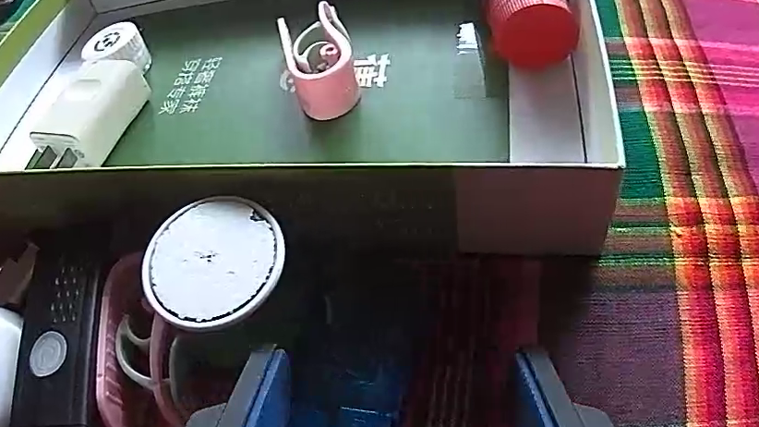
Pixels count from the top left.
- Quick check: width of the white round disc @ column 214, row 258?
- 3.4 cm
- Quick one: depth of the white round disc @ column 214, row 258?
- 12.2 cm
